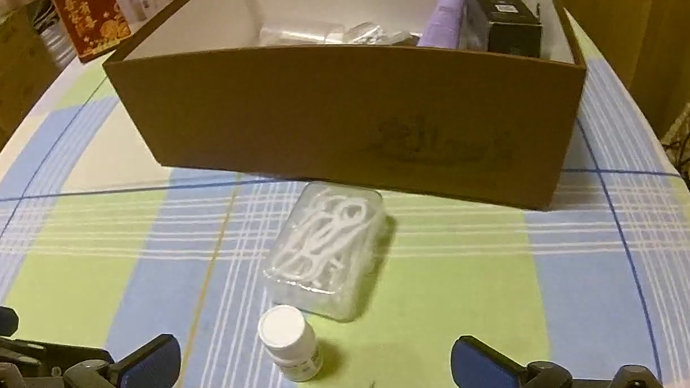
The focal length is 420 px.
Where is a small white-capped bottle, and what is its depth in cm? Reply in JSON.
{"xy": [286, 335], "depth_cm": 20.1}
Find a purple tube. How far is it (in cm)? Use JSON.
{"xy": [443, 29], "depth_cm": 35.4}
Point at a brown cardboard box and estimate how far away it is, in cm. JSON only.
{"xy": [481, 126], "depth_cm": 23.1}
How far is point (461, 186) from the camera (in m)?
0.278
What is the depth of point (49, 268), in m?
0.329
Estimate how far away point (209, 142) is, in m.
0.325
